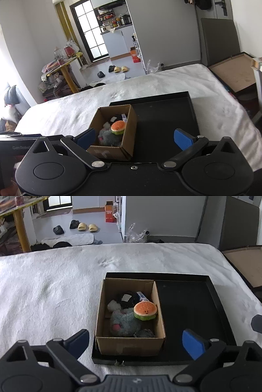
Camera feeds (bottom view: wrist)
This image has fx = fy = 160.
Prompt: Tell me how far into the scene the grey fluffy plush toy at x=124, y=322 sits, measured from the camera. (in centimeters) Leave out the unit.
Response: 38.8

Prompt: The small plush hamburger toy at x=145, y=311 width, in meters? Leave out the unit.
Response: 0.059

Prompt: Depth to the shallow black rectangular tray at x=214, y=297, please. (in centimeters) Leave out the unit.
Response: 54.7

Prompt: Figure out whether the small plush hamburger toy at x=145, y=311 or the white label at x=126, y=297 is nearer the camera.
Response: small plush hamburger toy

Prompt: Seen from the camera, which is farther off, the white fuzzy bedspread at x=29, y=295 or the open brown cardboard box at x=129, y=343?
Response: white fuzzy bedspread

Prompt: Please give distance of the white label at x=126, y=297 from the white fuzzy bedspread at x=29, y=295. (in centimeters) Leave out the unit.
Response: 39.3

